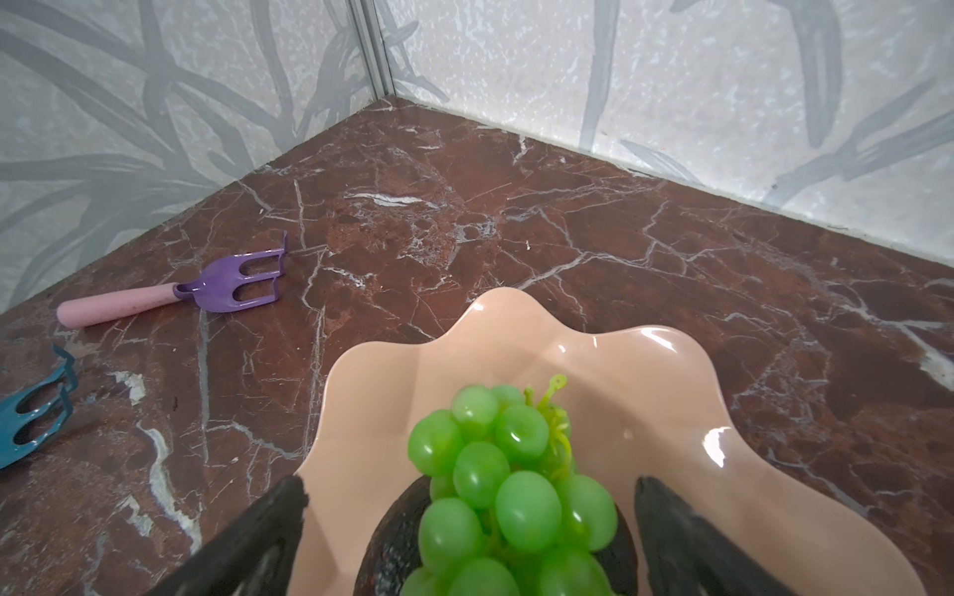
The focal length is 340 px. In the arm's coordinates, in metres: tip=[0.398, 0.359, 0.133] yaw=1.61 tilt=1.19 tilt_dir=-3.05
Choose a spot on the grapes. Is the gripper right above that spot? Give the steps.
Grapes: at (516, 495)
Going straight down, the gripper lands at: (464, 497)
Gap right in the picture ~ 0.015 m
Gap up in the picture ~ -0.002 m
Picture right, in the arm's axes = (cos(yaw), sin(yaw)) = (cos(1.61), sin(1.61)) = (-0.039, 0.999)
Picture up, in the arm's axes = (-sin(yaw), cos(yaw)) = (-0.999, -0.039)
Move = gap right * picture right + gap up * picture up = 0.015 * (-0.039, 0.999) + (-0.002) * (-0.999, -0.039) = (0.001, 0.015) m
Target = tip + move = (0.398, 0.359) + (0.001, 0.015) = (0.399, 0.374) m
Length of the move = sqrt(0.001**2 + 0.015**2) = 0.015 m
Lined up (within 0.02 m)? 0.015 < 0.02, so yes
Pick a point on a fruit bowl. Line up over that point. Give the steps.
Fruit bowl: at (645, 371)
Going straight down, the gripper lands at: (464, 497)
Gap right in the picture ~ 0.091 m
Gap up in the picture ~ 0.064 m
Picture right, in the arm's axes = (cos(yaw), sin(yaw)) = (cos(1.61), sin(1.61)) = (-0.039, 0.999)
Picture up, in the arm's axes = (-sin(yaw), cos(yaw)) = (-0.999, -0.039)
Move = gap right * picture right + gap up * picture up = 0.091 * (-0.039, 0.999) + 0.064 * (-0.999, -0.039) = (-0.067, 0.088) m
Target = tip + move = (0.398, 0.359) + (-0.067, 0.088) = (0.331, 0.447) m
Length of the move = sqrt((-0.067)**2 + 0.088**2) = 0.111 m
Lined up to begin with (within 0.02 m)? 0.111 >= 0.02, so no
